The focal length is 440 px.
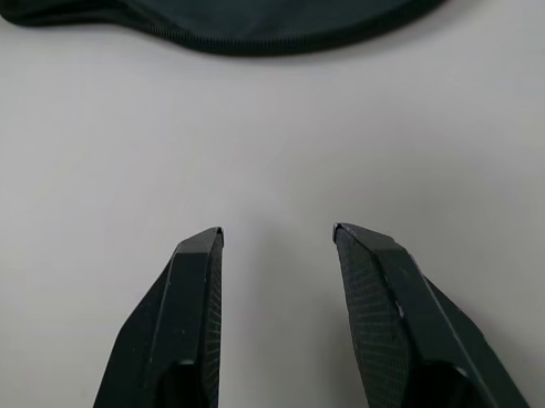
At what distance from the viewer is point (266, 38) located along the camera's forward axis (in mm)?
198

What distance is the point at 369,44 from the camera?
195mm

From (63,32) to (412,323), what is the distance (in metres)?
0.257

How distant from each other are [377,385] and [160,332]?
0.037 m

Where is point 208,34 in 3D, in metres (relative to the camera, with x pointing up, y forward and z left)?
(0.082, 0.208, 0.031)

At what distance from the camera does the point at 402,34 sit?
195 mm

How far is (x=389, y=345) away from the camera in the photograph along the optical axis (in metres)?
0.069

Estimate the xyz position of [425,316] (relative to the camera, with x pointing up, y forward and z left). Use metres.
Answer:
(-0.017, 0.066, -0.022)

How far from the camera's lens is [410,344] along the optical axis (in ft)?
0.207

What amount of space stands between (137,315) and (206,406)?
0.056 feet

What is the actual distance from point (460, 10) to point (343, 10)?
0.050m

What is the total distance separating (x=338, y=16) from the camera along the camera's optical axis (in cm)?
20.1

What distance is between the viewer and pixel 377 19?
0.631 ft

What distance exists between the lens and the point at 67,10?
24.5 centimetres

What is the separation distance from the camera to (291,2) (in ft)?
0.695

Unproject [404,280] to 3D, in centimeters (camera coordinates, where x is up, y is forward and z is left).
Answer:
(-1.2, 7.2, -2.1)
